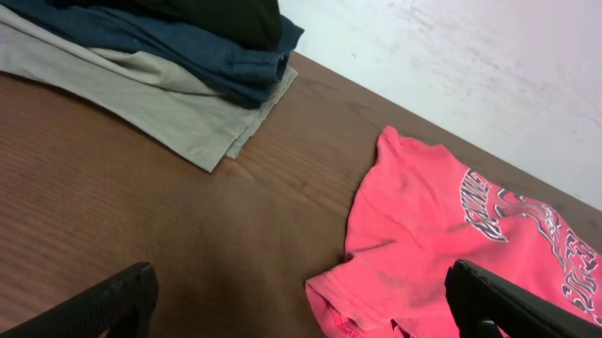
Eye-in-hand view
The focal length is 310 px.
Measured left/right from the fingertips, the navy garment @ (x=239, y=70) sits 6 cm to the left.
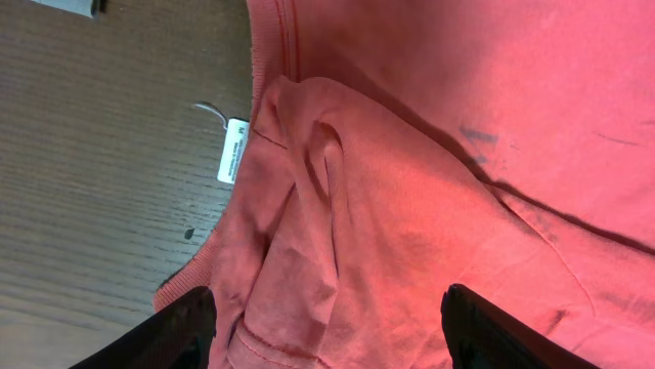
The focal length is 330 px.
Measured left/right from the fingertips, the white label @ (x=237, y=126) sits 5 cm to the left.
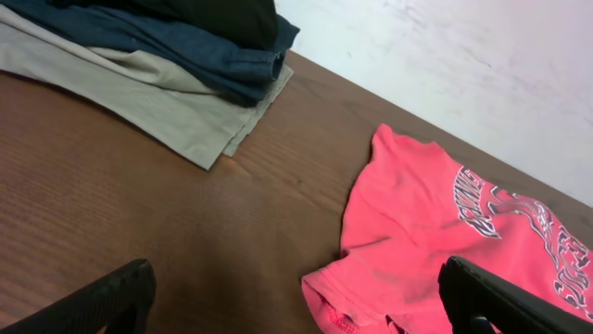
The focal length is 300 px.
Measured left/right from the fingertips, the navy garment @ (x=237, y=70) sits 6 cm to the left.
